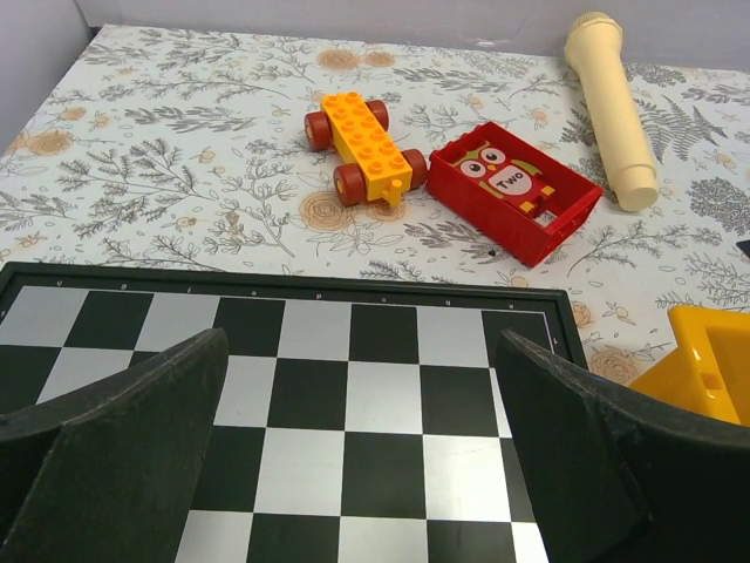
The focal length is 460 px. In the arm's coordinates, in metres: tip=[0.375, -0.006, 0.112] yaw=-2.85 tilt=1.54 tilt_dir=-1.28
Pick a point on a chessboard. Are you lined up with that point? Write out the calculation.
Chessboard: at (360, 446)
Where the gripper would land if lowered straight down: (352, 427)
Error right in the image ~ 0.004 m
Error up in the image ~ -0.008 m
Image right, in the arm's axes = (cos(yaw), sin(yaw)) = (cos(-2.85), sin(-2.85)) = (-0.958, -0.287)
Image up, in the arm's axes = (-sin(yaw), cos(yaw)) = (0.287, -0.958)
Move = error right * image right + error up * image up = 0.004 * (-0.958, -0.287) + (-0.008) * (0.287, -0.958) = (-0.006, 0.007) m
Target = tip + move = (0.375, -0.006) + (-0.006, 0.007) = (0.369, 0.001) m
Distance to move = sqrt((-0.006)**2 + 0.007**2) = 0.009 m
Lined up (within 0.02 m)? 0.009 < 0.02, so yes
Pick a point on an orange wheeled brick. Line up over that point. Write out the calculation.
Orange wheeled brick: at (349, 182)
Where the gripper would land if lowered straight down: (352, 427)
Error right in the image ~ -0.006 m
Error up in the image ~ 0.162 m
Image right, in the arm's axes = (cos(yaw), sin(yaw)) = (cos(-2.85), sin(-2.85)) = (-0.958, -0.287)
Image up, in the arm's axes = (-sin(yaw), cos(yaw)) = (0.287, -0.958)
Move = error right * image right + error up * image up = -0.006 * (-0.958, -0.287) + 0.162 * (0.287, -0.958) = (0.052, -0.153) m
Target = tip + move = (0.375, -0.006) + (0.052, -0.153) = (0.427, -0.159) m
Distance to move = sqrt(0.052**2 + (-0.153)**2) = 0.162 m
Lined up to begin with (within 0.02 m)? 0.162 >= 0.02, so no
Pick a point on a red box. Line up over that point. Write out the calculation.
Red box: at (513, 192)
Where the gripper would land if lowered straight down: (352, 427)
Error right in the image ~ 0.105 m
Error up in the image ~ 0.162 m
Image right, in the arm's axes = (cos(yaw), sin(yaw)) = (cos(-2.85), sin(-2.85)) = (-0.958, -0.287)
Image up, in the arm's axes = (-sin(yaw), cos(yaw)) = (0.287, -0.958)
Move = error right * image right + error up * image up = 0.105 * (-0.958, -0.287) + 0.162 * (0.287, -0.958) = (-0.054, -0.185) m
Target = tip + move = (0.375, -0.006) + (-0.054, -0.185) = (0.321, -0.191) m
Distance to move = sqrt((-0.054)**2 + (-0.185)**2) = 0.193 m
Lined up to begin with (within 0.02 m)? 0.193 >= 0.02, so no
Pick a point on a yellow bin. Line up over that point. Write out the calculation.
Yellow bin: at (701, 378)
Where the gripper would land if lowered straight down: (352, 427)
Error right in the image ~ 0.130 m
Error up in the image ~ 0.001 m
Image right, in the arm's axes = (cos(yaw), sin(yaw)) = (cos(-2.85), sin(-2.85)) = (-0.958, -0.287)
Image up, in the arm's axes = (-sin(yaw), cos(yaw)) = (0.287, -0.958)
Move = error right * image right + error up * image up = 0.130 * (-0.958, -0.287) + 0.001 * (0.287, -0.958) = (-0.124, -0.038) m
Target = tip + move = (0.375, -0.006) + (-0.124, -0.038) = (0.251, -0.044) m
Distance to move = sqrt((-0.124)**2 + (-0.038)**2) = 0.130 m
Lined up to begin with (within 0.02 m)? 0.130 >= 0.02, so no
